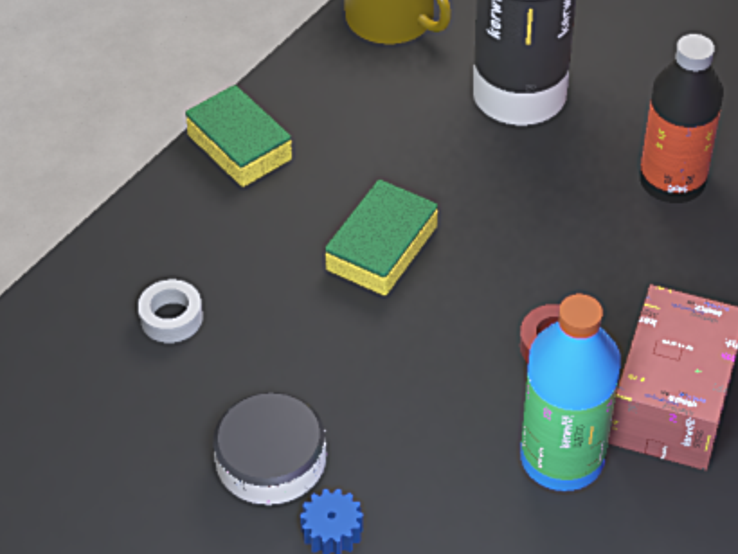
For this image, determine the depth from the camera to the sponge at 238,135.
about 1.52m
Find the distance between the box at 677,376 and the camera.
about 1.30m
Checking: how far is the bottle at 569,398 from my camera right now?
about 1.22m
